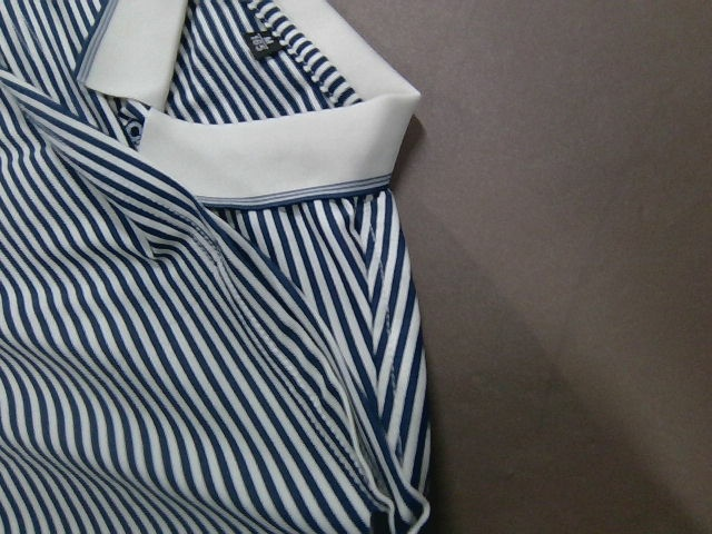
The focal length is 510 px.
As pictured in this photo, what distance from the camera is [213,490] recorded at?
7.88 inches

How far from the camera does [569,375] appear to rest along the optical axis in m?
0.192

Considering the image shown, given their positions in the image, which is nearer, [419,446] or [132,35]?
[419,446]

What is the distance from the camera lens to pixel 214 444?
0.677 feet

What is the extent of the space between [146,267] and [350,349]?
0.327 ft

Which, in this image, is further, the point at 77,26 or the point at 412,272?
the point at 77,26

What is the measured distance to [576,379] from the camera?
192mm

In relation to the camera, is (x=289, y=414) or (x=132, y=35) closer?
(x=289, y=414)

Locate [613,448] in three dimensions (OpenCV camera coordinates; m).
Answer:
(0.092, 0.066, 0.185)

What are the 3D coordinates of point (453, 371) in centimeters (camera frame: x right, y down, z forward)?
(3.7, 4.1, 19.9)

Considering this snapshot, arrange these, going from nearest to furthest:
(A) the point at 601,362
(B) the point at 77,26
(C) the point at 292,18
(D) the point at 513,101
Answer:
(A) the point at 601,362 → (D) the point at 513,101 → (C) the point at 292,18 → (B) the point at 77,26

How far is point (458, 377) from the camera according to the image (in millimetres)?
198

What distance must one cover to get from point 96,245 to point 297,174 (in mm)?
98

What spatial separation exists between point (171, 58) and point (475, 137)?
152 mm

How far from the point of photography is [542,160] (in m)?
0.211

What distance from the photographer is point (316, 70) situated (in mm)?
233

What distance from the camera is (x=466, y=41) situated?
229 millimetres

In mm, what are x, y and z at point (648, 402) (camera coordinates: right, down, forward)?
(105, 50, 186)

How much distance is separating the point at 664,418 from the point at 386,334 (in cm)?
10.4

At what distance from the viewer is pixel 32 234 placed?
239mm

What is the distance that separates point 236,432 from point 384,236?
9.9cm

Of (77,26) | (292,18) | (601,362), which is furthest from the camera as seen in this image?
(77,26)

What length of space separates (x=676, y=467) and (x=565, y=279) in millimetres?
75
